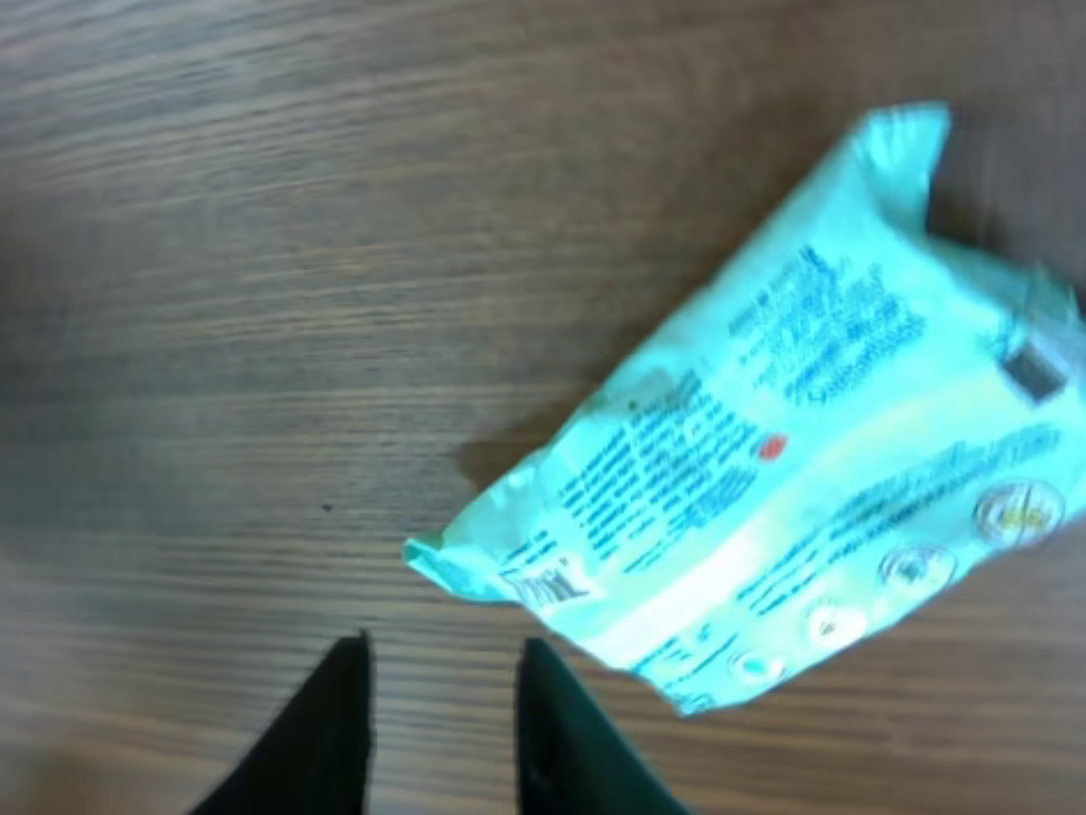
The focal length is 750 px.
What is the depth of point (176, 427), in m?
0.19
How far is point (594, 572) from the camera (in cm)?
14.7
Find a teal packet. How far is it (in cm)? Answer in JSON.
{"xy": [877, 413], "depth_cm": 11.7}
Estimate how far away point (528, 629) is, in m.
0.20
